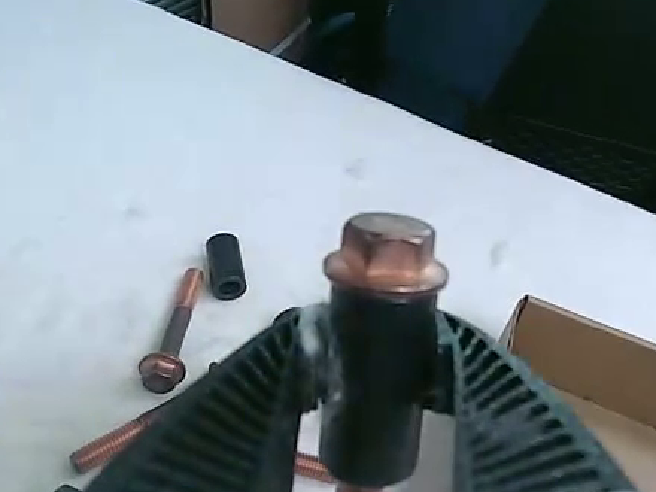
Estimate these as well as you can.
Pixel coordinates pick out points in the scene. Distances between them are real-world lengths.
The spot at (43, 221) and the spot at (594, 91): distance? Use a full sentence.
Measured in 3D, the distance from the spot at (43, 221) to the spot at (594, 91) is 58 cm.

Which is nearer in depth, the spot at (117, 160) or the spot at (249, 285)? Use a full sentence.
In the depth comparison of the spot at (117, 160) and the spot at (249, 285), the closer one is the spot at (249, 285).

What's the camera depth reading for the spot at (170, 278)? Use a full sentence.
The camera sees the spot at (170, 278) at a depth of 37 cm.

Along the viewing direction, how far away is the spot at (594, 91)? Use a full sentence.
By my estimate, the spot at (594, 91) is 72 cm from the camera.

If I'm looking through this camera, how far away is the spot at (339, 336)? Use a full sentence.
The spot at (339, 336) appears at a camera distance of 12 cm.

Give the depth of the spot at (43, 221) relative to the camera. Use a full sentence.
From where the picture was taken, the spot at (43, 221) is about 39 cm away.

distance camera the spot at (398, 410)
Use a full sentence.
The distance from the camera to the spot at (398, 410) comes out to 12 cm.

